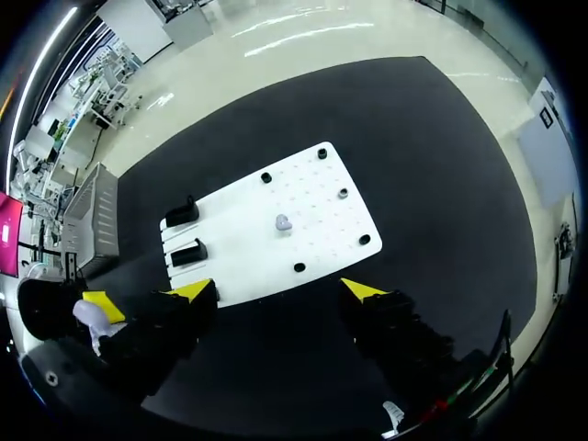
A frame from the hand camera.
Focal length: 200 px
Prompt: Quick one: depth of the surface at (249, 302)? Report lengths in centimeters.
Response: 22.7

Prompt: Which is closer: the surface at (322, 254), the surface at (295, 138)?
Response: surface at (322, 254)

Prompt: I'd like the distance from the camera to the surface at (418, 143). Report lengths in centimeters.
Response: 22.7

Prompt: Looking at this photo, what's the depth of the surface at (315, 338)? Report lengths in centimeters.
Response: 19.8

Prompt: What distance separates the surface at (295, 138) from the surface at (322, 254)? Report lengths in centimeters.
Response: 16.9

